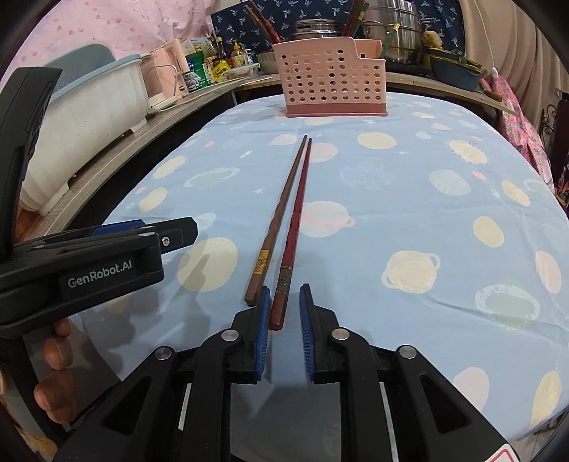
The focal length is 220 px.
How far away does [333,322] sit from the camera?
0.086m

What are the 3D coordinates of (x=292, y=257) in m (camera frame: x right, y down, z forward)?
(0.004, 0.012, 0.146)

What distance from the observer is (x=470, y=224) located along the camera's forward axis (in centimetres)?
13.5

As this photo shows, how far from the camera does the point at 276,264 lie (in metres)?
0.148

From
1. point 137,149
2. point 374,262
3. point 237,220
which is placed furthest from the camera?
point 137,149

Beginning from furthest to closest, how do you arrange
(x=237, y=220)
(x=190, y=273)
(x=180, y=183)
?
(x=180, y=183), (x=237, y=220), (x=190, y=273)

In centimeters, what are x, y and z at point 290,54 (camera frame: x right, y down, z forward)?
(0.7, -30.4, 26.9)

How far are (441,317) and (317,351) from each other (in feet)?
0.276

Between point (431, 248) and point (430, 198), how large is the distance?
0.192 ft

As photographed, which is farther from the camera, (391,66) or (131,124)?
(391,66)

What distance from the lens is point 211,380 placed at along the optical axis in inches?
2.12

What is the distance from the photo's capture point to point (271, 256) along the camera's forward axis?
15.2 cm

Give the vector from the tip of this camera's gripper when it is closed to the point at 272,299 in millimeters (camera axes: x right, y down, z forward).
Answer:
(-9, 0, 1)

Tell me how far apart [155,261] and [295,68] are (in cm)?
36.4

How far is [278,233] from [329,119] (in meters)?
0.252

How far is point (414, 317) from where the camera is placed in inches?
4.12

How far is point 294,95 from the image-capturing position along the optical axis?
1.080 feet

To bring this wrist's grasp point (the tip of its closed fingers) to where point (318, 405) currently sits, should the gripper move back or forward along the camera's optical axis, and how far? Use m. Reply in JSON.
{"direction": "back", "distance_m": 0.045}

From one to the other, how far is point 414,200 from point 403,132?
0.524 feet

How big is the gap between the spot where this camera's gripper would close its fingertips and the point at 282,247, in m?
0.042

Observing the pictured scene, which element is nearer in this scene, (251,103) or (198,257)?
(198,257)

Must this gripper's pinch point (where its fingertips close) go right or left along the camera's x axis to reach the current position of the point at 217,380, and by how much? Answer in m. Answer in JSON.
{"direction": "left", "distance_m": 0.022}

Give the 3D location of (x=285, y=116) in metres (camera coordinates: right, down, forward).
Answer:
(-0.001, -0.232, 0.372)

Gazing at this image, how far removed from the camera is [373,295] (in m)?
0.120

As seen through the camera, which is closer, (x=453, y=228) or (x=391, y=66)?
(x=453, y=228)

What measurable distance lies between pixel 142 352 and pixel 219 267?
0.291 ft

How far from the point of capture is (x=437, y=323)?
98 mm
